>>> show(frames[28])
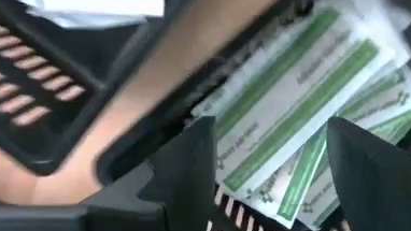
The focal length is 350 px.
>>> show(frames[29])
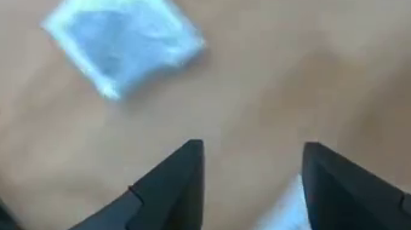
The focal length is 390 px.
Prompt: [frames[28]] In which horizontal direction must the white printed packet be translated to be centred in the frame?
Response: left

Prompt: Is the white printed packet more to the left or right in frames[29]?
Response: left

